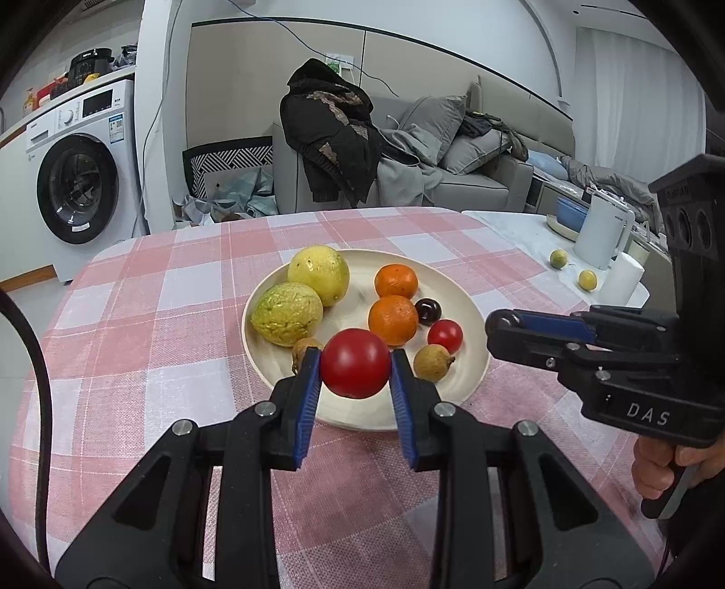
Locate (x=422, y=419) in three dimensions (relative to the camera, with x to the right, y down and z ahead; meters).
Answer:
(0.021, 0.042, 0.078)

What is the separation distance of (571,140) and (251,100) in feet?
11.22

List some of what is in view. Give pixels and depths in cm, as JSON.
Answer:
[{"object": "pink checked tablecloth", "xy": [136, 317], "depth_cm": 21.7}, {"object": "cream plate", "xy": [471, 317], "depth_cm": 23.2}, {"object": "small red tomato", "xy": [445, 335], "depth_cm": 20.4}]

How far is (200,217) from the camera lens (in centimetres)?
110.3

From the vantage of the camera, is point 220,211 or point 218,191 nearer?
point 220,211

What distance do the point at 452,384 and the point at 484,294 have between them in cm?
14.6

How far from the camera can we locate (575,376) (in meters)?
0.09

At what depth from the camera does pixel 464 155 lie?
130.1cm

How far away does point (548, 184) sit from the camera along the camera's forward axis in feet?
3.27

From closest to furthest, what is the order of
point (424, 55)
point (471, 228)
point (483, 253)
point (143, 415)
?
1. point (143, 415)
2. point (483, 253)
3. point (471, 228)
4. point (424, 55)

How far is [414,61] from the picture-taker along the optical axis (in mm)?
1411

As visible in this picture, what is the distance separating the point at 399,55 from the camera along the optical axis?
4.455 feet

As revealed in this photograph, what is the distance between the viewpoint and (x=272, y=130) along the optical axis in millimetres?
1389

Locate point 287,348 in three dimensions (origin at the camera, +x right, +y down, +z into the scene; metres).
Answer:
(-0.053, 0.050, 0.210)

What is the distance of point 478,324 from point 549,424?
110 mm

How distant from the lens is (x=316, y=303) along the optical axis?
0.20m

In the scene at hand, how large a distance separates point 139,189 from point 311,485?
4.178 feet

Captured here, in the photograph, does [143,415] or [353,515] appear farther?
[143,415]
